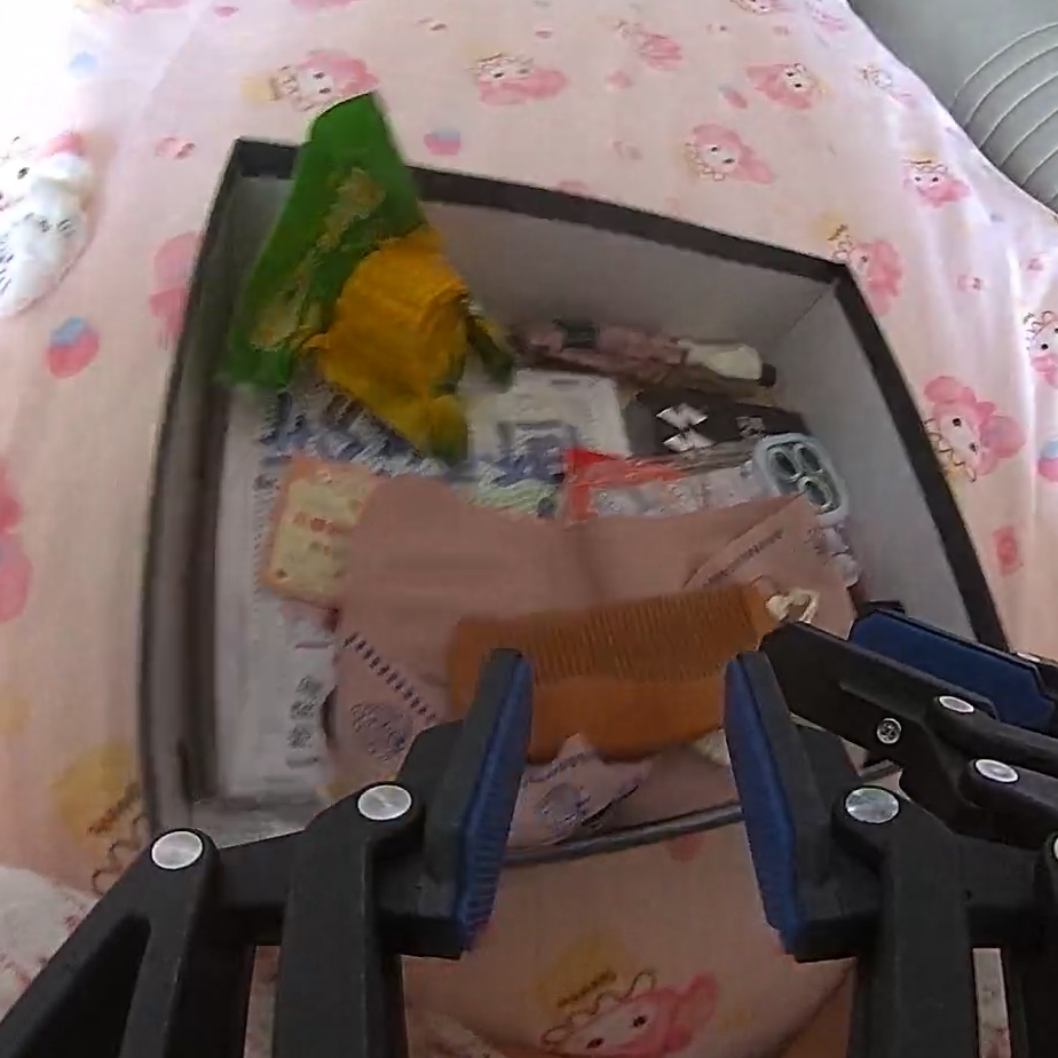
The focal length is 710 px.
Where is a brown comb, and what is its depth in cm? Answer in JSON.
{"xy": [628, 678], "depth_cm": 25.1}
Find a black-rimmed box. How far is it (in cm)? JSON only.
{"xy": [539, 254], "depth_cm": 30.1}
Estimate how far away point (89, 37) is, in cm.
31.1
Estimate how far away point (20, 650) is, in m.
0.203
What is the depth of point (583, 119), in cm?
52.5
